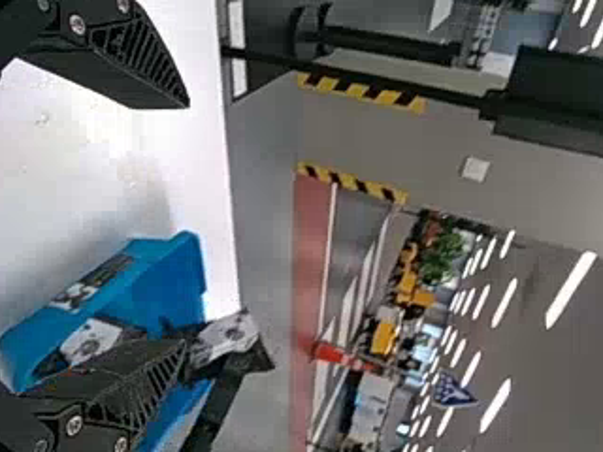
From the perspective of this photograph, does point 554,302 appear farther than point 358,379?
No

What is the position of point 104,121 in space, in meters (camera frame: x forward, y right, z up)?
(0.440, -0.204, 0.109)

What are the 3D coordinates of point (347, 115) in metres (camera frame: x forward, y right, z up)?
(2.498, 0.289, 0.681)

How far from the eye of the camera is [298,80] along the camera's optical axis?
251.9 cm

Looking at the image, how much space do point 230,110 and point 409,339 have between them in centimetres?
885.4

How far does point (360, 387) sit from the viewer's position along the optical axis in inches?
307.47

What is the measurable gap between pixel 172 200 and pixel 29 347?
25.0 centimetres

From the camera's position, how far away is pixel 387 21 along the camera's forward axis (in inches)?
152.72

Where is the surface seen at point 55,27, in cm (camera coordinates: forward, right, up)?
(13.4, -7.7, 6.3)

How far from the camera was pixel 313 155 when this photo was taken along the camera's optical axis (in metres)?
2.755

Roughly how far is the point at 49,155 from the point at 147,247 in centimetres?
14.3

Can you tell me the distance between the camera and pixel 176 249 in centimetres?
52.4

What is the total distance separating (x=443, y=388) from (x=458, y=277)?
702.0 centimetres

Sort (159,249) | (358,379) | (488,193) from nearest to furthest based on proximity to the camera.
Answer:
(159,249), (488,193), (358,379)

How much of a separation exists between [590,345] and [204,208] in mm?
4287

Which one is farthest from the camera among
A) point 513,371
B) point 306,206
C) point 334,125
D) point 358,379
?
point 358,379

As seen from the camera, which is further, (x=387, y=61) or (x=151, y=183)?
(x=387, y=61)

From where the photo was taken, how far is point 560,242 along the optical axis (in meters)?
2.291

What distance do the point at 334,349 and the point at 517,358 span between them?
2674mm

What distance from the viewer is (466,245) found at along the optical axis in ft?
36.360

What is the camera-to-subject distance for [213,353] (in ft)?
1.448

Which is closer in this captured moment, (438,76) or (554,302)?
(438,76)

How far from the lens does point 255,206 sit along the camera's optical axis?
8.475ft
